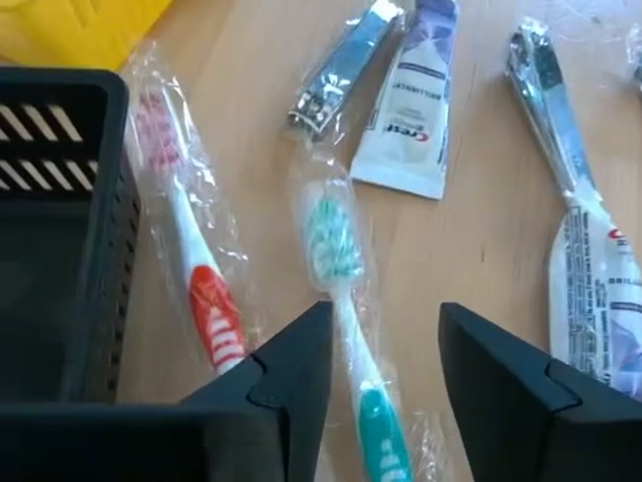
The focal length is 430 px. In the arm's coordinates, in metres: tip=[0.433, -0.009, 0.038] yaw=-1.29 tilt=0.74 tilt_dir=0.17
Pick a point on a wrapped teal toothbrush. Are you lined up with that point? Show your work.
Wrapped teal toothbrush: pixel (344, 275)
Spot straight below the gripper: (365, 344)
Error right in the picture ≈ -0.007 m
Error up in the picture ≈ 0.022 m
Picture right, in the arm's axes = (cos(yaw), sin(yaw)) = (cos(-1.29), sin(-1.29)) = (0.277, -0.961)
Picture up, in the arm's axes = (-sin(yaw), cos(yaw)) = (0.961, 0.277)
Move = error right × picture right + error up × picture up = -0.007 × (0.277, -0.961) + 0.022 × (0.961, 0.277) = (0.019, 0.013) m
Target = tip + move = (0.433, -0.009) + (0.019, 0.013) = (0.452, 0.004) m
Distance to move = √(0.019² + 0.013²) = 0.023 m
Lined up (within 0.02 m)? 0.023 ≥ 0.02, so no
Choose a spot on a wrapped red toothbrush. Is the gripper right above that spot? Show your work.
Wrapped red toothbrush: pixel (191, 253)
Spot straight below the gripper: (365, 344)
Error right in the picture ≈ -0.059 m
Error up in the picture ≈ 0.030 m
Picture right, in the arm's axes = (cos(yaw), sin(yaw)) = (cos(-1.29), sin(-1.29)) = (0.277, -0.961)
Picture up, in the arm's axes = (-sin(yaw), cos(yaw)) = (0.961, 0.277)
Move = error right × picture right + error up × picture up = -0.059 × (0.277, -0.961) + 0.030 × (0.961, 0.277) = (0.012, 0.065) m
Target = tip + move = (0.433, -0.009) + (0.012, 0.065) = (0.445, 0.056) m
Distance to move = √(0.012² + 0.065²) = 0.066 m
Lined up (within 0.02 m)? 0.066 ≥ 0.02, so no
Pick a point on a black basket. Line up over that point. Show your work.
Black basket: pixel (7, 228)
Spot straight below the gripper: (365, 344)
Error right in the picture ≈ -0.125 m
Error up in the picture ≈ 0.038 m
Picture right, in the arm's axes = (cos(yaw), sin(yaw)) = (cos(-1.29), sin(-1.29)) = (0.277, -0.961)
Picture up, in the arm's axes = (-sin(yaw), cos(yaw)) = (0.961, 0.277)
Move = error right × picture right + error up × picture up = -0.125 × (0.277, -0.961) + 0.038 × (0.961, 0.277) = (0.002, 0.131) m
Target = tip + move = (0.433, -0.009) + (0.002, 0.131) = (0.435, 0.122) m
Distance to move = √(0.002² + 0.131²) = 0.131 m
Lined up before moving (within 0.02 m)? 0.131 ≥ 0.02, so no
